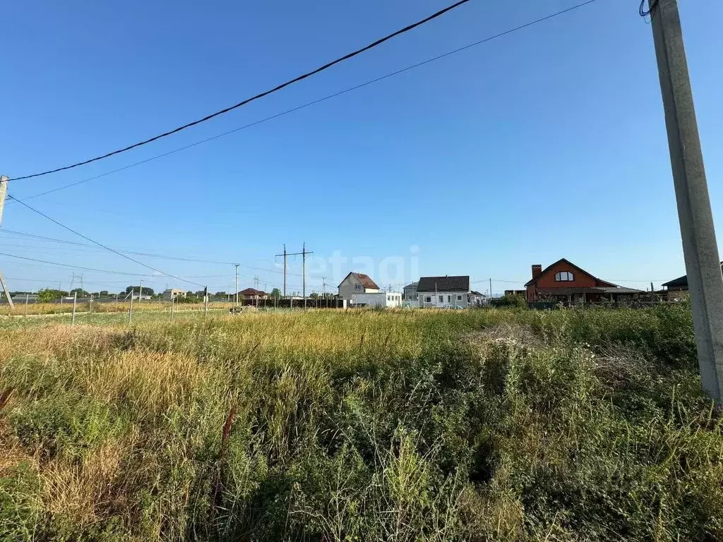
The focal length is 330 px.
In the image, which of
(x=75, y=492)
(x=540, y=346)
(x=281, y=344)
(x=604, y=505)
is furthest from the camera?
(x=281, y=344)

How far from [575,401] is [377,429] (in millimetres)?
1900

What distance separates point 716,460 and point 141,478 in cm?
426

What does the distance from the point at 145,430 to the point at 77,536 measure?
4.35 feet

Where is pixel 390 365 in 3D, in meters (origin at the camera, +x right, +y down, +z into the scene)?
(0.41, 1.31, 4.60)

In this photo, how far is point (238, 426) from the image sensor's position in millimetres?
3256

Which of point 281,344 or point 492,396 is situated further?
point 281,344

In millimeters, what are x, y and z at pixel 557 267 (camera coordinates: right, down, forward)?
(22122, -359, 37344)

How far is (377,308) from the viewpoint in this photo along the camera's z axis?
24.8 metres

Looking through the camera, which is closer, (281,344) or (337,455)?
(337,455)

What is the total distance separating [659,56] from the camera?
11.9ft

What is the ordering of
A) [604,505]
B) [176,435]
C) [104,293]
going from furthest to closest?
[104,293]
[176,435]
[604,505]

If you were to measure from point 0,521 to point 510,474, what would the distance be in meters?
3.27

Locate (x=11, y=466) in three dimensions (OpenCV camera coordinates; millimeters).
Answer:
(-2791, 1563, 2639)

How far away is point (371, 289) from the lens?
63.4 meters

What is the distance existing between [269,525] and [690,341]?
18.2 ft

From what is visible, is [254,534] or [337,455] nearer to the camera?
[254,534]

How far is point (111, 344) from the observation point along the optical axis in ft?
21.4

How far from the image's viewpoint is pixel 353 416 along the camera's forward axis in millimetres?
3119

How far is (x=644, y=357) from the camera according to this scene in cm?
448

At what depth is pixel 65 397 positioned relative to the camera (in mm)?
3711

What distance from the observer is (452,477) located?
7.82ft

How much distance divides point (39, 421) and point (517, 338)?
248 inches
